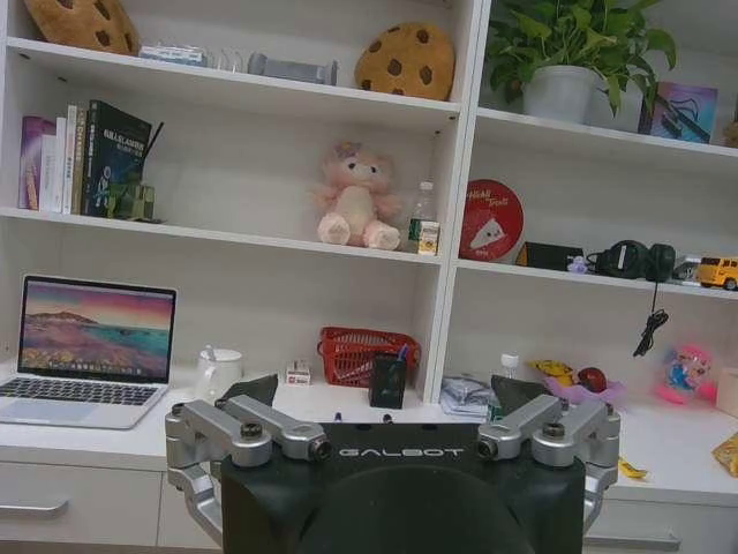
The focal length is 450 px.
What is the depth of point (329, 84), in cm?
101.2
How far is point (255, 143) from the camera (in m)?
1.216
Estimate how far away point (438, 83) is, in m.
1.097
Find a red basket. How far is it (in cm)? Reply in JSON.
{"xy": [367, 352], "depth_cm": 111.1}
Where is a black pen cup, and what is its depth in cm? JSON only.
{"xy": [389, 381], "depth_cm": 100.8}
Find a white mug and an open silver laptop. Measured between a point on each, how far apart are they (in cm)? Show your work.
White mug: pixel (217, 372), depth: about 90.0 cm
Open silver laptop: pixel (92, 341), depth: about 93.5 cm
Offset in the image plane: about 27.9 cm
Depth offset = 93.5 - 90.0 = 3.5 cm
Total distance = sqrt(offset in the image plane^2 + depth offset^2) = sqrt(27.9^2 + 3.5^2) = 28.1 cm
